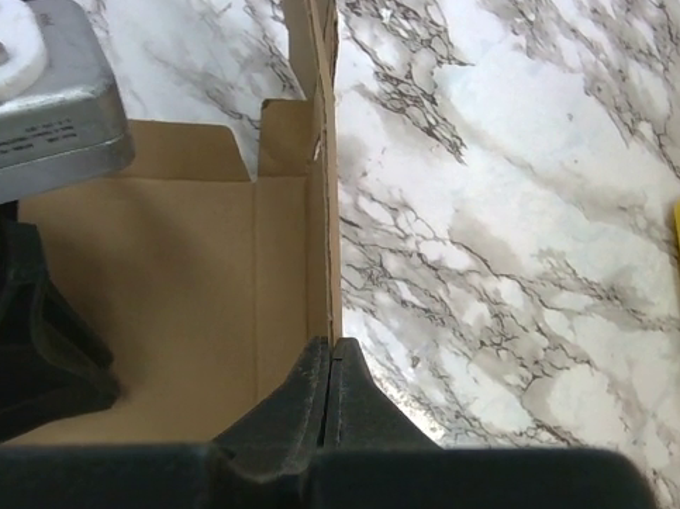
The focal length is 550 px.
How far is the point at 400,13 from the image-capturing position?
0.313 m

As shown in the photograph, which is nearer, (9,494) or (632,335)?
(9,494)

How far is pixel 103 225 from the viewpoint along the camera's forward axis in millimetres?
266

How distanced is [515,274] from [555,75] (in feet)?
0.414

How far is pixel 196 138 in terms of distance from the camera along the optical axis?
0.873ft

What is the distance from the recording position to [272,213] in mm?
286

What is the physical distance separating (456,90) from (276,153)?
115mm

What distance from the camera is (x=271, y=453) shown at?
74 mm

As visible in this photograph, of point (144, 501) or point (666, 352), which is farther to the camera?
point (666, 352)

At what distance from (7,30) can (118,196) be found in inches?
6.35

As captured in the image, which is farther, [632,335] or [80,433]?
[632,335]

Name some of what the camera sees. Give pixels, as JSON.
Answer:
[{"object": "panel", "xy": [320, 107]}]

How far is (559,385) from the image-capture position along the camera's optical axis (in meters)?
0.330

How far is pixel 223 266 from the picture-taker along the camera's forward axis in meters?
0.279

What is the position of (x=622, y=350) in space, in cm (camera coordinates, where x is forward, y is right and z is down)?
(34.4, 18.1, 6.2)

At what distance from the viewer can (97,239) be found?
26.5cm

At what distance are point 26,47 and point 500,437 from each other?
0.299 m

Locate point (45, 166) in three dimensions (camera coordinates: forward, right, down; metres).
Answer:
(0.127, -0.067, -0.020)
